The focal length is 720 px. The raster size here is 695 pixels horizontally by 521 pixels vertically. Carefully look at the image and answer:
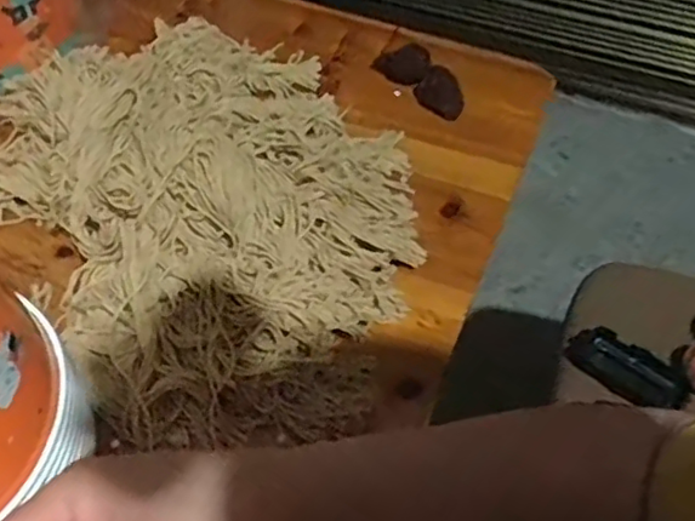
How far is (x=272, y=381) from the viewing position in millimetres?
398

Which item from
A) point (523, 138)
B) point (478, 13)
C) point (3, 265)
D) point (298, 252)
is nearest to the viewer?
point (298, 252)

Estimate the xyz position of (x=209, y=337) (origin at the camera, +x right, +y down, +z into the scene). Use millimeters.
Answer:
(-80, 44, 410)

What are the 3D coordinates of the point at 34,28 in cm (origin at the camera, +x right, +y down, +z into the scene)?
(-24.4, -18.1, 54.1)

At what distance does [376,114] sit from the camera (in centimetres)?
57.5

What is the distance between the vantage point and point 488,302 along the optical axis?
1343 mm

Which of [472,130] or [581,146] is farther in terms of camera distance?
[581,146]

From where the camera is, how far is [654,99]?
1.47 metres

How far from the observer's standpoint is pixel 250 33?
0.65m

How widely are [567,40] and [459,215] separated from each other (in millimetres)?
1257

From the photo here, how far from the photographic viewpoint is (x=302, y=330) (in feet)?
1.33

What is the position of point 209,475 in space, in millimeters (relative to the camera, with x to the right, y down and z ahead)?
(-48, 75, 248)

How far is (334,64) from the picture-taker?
2.018 ft

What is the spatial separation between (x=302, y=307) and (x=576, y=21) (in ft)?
4.53

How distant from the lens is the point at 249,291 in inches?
16.15

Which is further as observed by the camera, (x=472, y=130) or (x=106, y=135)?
(x=472, y=130)

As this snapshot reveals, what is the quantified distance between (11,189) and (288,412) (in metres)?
0.26

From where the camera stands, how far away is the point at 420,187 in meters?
0.54

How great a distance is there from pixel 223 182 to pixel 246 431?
14.9cm

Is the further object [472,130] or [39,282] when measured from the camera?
[472,130]

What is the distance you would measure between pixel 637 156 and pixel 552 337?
0.45 meters

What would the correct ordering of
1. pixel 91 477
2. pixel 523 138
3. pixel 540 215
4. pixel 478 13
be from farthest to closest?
pixel 478 13, pixel 540 215, pixel 523 138, pixel 91 477

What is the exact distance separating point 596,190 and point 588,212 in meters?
0.04
